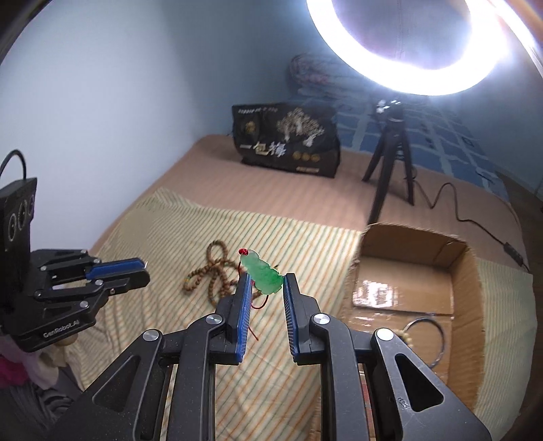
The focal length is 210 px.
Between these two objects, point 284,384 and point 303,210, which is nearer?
point 284,384

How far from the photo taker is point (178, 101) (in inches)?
19.68

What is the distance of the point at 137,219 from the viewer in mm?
411

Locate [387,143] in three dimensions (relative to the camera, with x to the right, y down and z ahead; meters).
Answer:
(0.174, -0.120, 0.251)

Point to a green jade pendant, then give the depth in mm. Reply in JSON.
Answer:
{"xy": [263, 271], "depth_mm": 120}

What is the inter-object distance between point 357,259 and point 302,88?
103.1cm

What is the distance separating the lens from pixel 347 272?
264 mm

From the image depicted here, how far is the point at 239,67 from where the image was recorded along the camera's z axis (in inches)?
24.98

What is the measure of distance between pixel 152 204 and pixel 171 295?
0.841ft

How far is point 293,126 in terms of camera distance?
37.2 cm

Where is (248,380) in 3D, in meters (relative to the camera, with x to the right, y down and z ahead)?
(-0.021, 0.176, 0.189)

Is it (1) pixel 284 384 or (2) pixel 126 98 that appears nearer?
(1) pixel 284 384

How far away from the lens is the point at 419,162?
428mm

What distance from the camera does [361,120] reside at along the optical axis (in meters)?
0.638

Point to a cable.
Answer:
[513, 254]

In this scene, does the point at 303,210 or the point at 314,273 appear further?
the point at 303,210

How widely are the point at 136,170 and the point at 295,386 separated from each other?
58.1 centimetres

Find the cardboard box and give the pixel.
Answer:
[468, 271]

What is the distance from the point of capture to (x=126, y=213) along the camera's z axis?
44.7 centimetres

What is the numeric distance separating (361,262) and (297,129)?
27.0 cm
